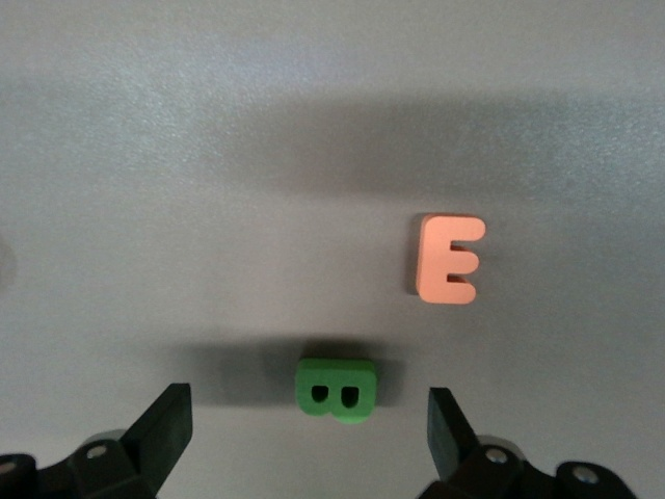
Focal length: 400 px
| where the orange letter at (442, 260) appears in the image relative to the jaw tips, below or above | above |
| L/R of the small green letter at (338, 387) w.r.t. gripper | right |
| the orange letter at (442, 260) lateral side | right |
